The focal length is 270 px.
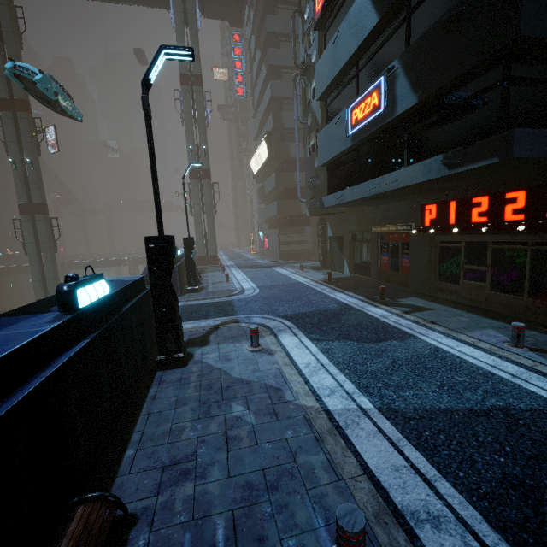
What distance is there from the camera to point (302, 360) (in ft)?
20.9

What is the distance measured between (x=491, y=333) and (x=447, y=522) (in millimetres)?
5955

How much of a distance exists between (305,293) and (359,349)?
21.7 ft

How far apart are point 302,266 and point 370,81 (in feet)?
41.9

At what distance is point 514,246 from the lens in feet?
26.9

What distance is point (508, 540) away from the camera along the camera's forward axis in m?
2.53

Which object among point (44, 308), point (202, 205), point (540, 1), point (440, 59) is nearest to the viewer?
point (44, 308)

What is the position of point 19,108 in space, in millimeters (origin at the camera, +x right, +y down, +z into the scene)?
(-22603, -14625, 24312)

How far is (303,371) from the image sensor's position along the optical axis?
589 centimetres

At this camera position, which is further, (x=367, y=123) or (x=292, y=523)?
(x=367, y=123)

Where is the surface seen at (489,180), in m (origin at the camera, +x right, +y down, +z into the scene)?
(6.02, -2.59, 7.63)

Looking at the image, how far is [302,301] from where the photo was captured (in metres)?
11.8

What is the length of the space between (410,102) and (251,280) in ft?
42.3

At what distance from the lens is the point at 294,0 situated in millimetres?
27594

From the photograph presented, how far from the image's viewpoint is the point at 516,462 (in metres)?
3.33

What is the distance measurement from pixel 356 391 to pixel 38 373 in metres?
4.65

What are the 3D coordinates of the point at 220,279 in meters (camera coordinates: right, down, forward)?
(-3.75, 0.40, 19.52)

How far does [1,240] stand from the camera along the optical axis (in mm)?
73875

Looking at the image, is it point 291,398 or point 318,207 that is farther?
point 318,207

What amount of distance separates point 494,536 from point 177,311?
19.7ft

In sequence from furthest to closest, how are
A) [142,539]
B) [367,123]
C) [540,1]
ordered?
[367,123] > [540,1] > [142,539]

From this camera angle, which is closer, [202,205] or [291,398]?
[291,398]

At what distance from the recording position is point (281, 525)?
2775 mm
